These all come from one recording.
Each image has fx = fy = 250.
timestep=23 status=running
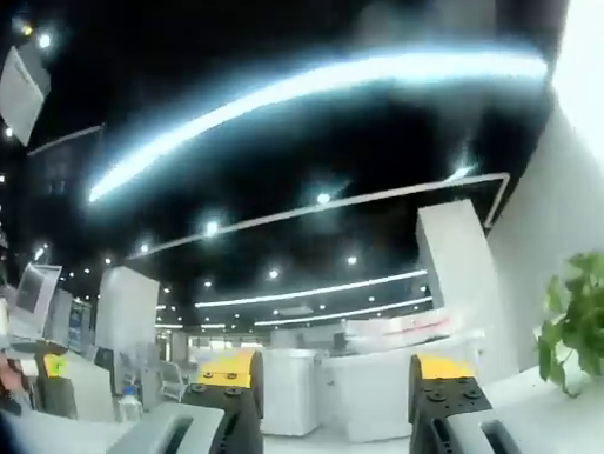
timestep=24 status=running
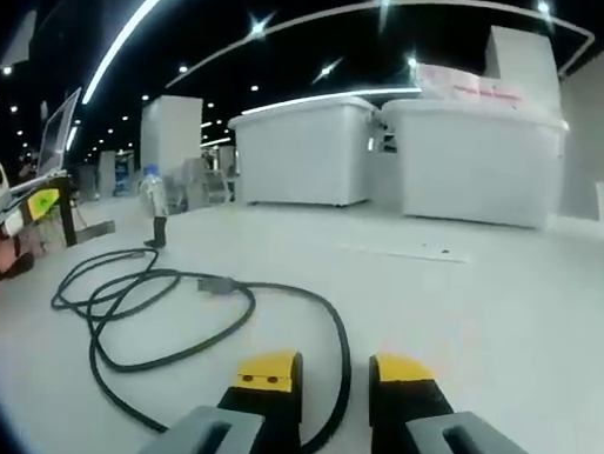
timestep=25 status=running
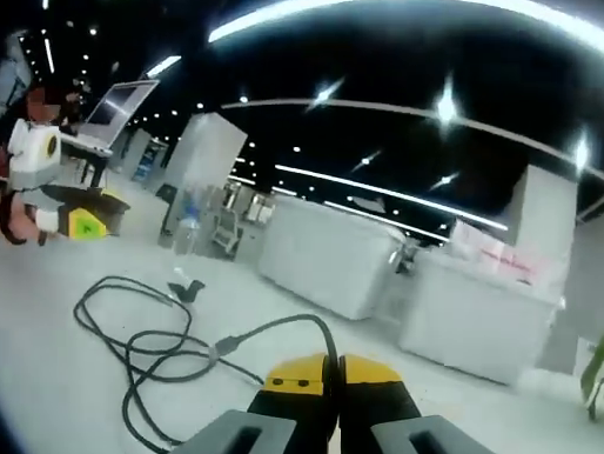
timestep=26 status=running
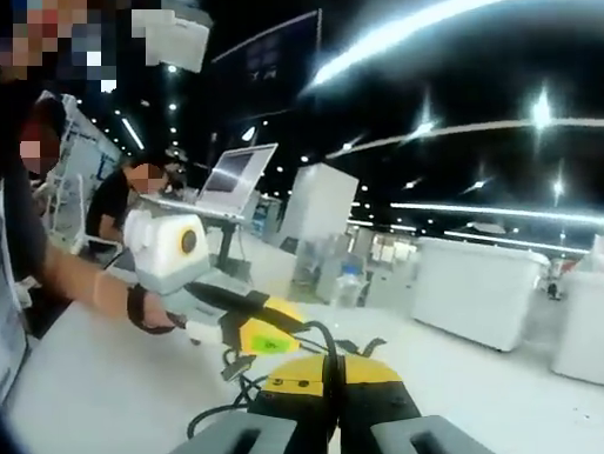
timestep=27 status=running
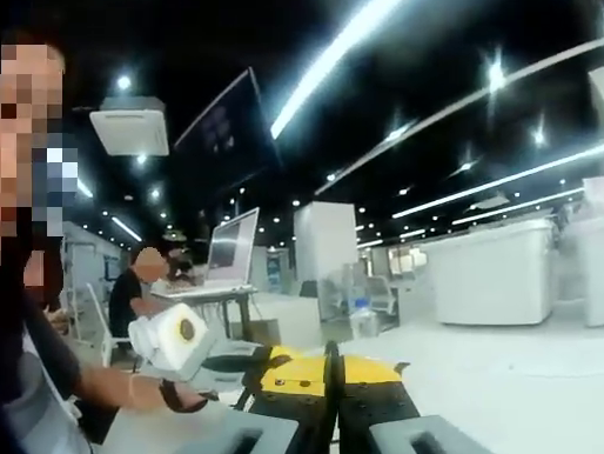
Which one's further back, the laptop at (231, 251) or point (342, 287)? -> point (342, 287)
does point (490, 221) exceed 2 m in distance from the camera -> yep
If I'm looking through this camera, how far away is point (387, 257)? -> 4.90 m
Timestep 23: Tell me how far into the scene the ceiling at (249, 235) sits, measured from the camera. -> 3.71 m
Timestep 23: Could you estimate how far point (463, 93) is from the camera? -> 1.66 m
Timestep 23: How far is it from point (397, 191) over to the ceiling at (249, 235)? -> 2.21 m
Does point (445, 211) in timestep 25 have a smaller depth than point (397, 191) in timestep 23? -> nope
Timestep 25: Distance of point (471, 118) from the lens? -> 2.09 m
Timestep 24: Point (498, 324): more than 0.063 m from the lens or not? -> yep
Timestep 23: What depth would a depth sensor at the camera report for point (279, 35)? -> 1.47 m
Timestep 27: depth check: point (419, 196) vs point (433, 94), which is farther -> point (419, 196)
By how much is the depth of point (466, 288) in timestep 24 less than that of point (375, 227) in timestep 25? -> 0.43 m
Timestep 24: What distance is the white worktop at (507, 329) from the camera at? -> 0.12 m
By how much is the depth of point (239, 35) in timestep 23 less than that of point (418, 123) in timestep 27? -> 1.22 m
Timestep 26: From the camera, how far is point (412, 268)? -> 2.89 m
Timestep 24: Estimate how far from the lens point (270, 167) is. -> 0.68 m
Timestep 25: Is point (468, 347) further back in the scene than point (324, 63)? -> nope
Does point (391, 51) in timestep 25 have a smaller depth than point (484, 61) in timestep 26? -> nope
